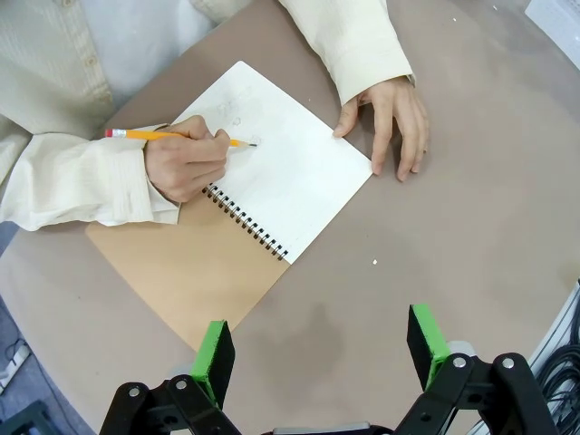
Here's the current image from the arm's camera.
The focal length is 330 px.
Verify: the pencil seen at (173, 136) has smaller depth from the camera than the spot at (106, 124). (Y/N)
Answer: Y
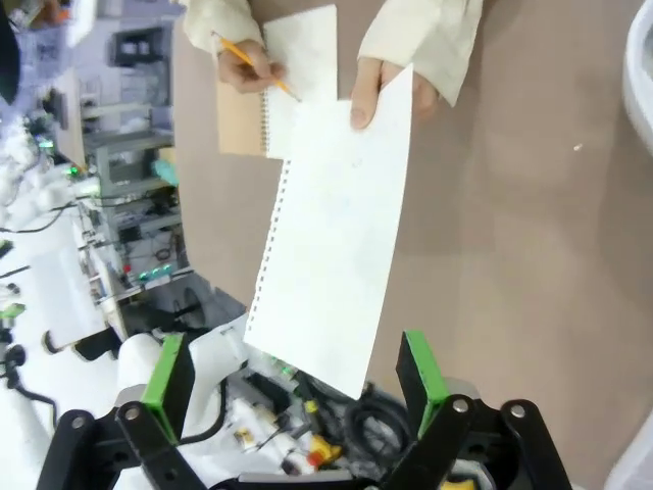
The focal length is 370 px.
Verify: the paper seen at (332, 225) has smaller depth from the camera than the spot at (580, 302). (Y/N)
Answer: Y
